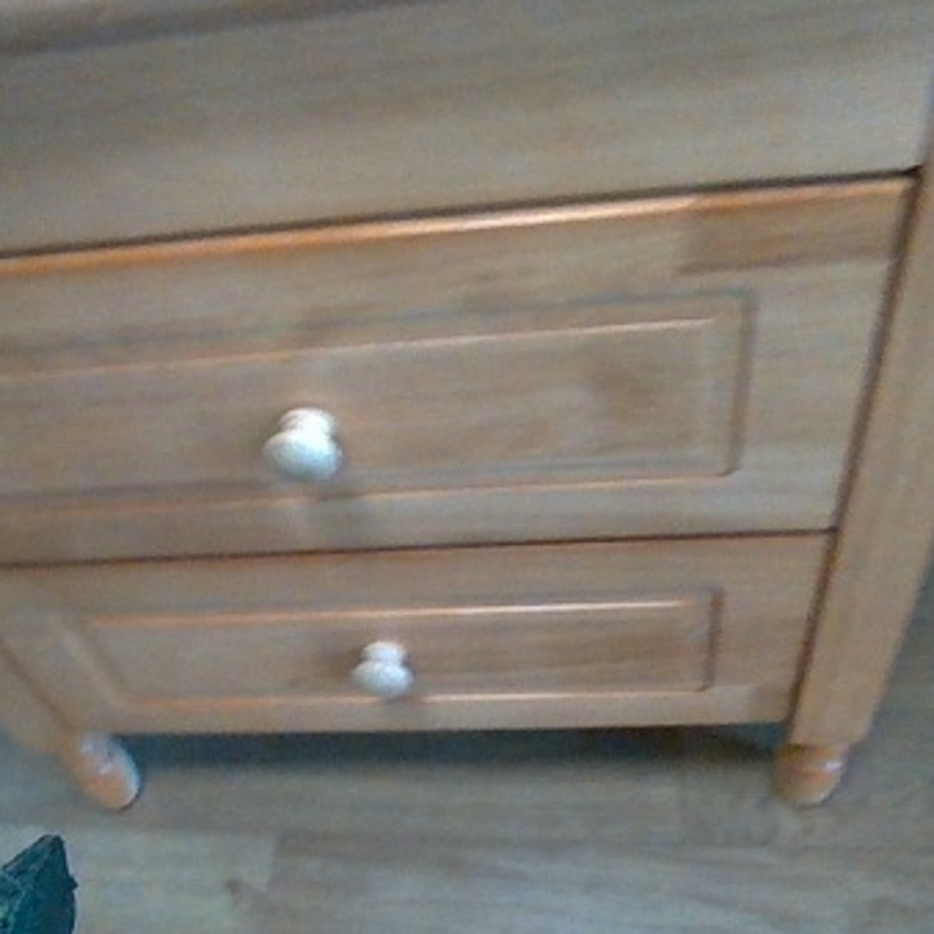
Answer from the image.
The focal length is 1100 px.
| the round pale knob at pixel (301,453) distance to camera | 37 centimeters |
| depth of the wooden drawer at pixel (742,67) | 27 centimeters |
